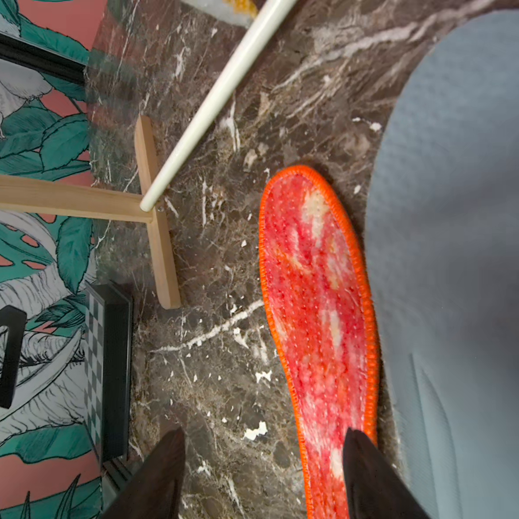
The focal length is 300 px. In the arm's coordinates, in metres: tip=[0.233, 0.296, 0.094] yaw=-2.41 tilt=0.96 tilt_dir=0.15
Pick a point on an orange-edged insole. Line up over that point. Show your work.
Orange-edged insole: pixel (319, 309)
Where the gripper would land: (380, 388)
Error right in the image ≈ -0.039 m
Error up in the image ≈ 0.032 m
Image right, in the arm's axes = (cos(yaw), sin(yaw)) = (cos(-2.41), sin(-2.41)) = (-0.744, -0.668)
Image up, in the arm's axes = (-sin(yaw), cos(yaw)) = (0.668, -0.744)
Move = error right × image right + error up × image up = -0.039 × (-0.744, -0.668) + 0.032 × (0.668, -0.744) = (0.050, 0.002) m
Target = tip + move = (0.233, 0.296) + (0.050, 0.002) = (0.283, 0.298) m
Distance to move = √(0.050² + 0.002²) = 0.050 m
Lined up to begin with (within 0.02 m)? 0.050 ≥ 0.02, so no
